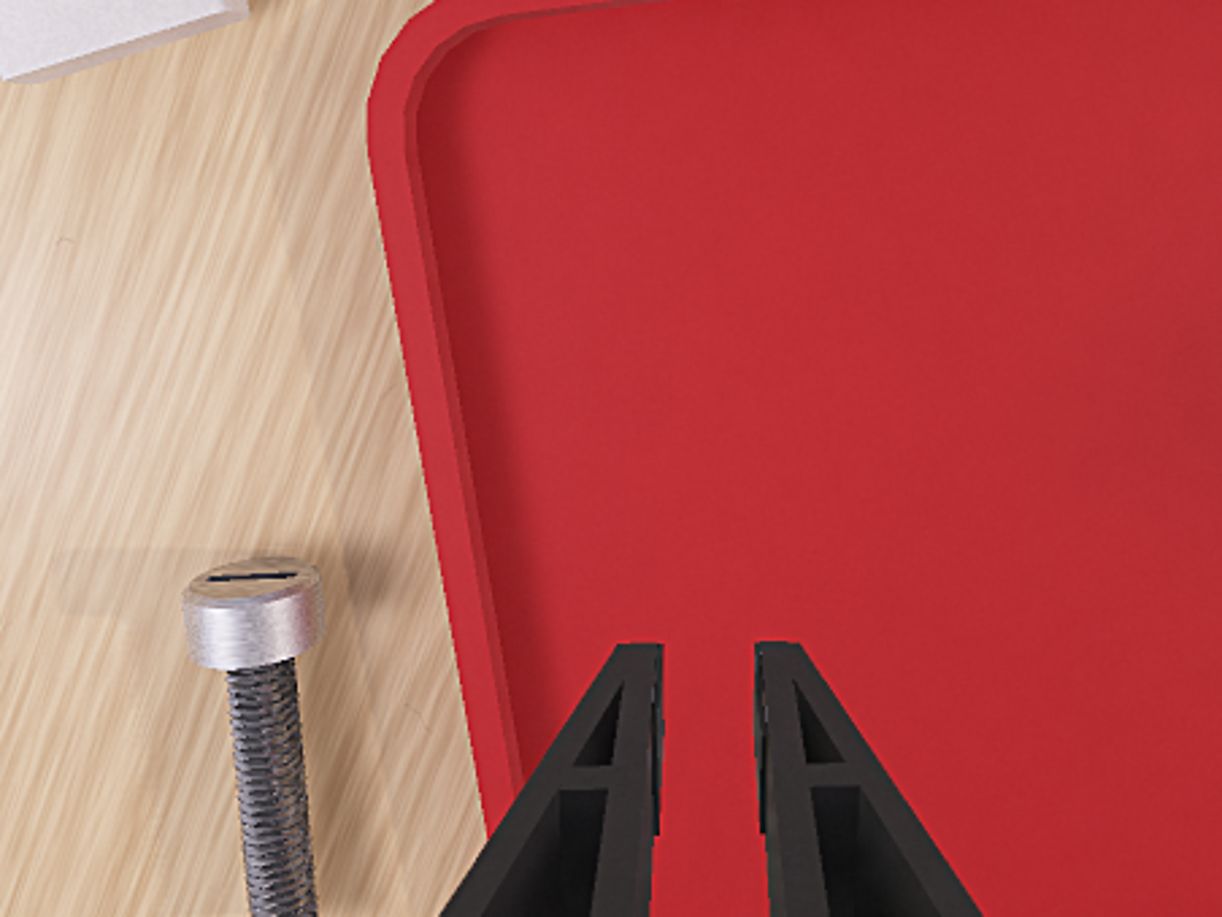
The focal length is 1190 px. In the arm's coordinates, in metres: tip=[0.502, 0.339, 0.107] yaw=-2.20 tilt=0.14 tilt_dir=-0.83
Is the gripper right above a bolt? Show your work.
Bolt: at (255, 650)
Spot straight below the gripper: (695, 487)
Error right in the image ≈ -0.074 m
Error up in the image ≈ -0.021 m
Image right, in the arm's axes = (cos(yaw), sin(yaw)) = (cos(-2.20), sin(-2.20)) = (-0.589, -0.808)
Image up, in the arm's axes = (-sin(yaw), cos(yaw)) = (0.808, -0.589)
Move = error right × image right + error up × image up = -0.074 × (-0.589, -0.808) + (-0.021) × (0.808, -0.589) = (0.027, 0.072) m
New position = tip + move = (0.502, 0.339) + (0.027, 0.072) = (0.529, 0.411) m
Length of the move = √(0.027² + 0.072²) = 0.077 m
Lined up (within 0.02 m)? 0.077 ≥ 0.02, so no
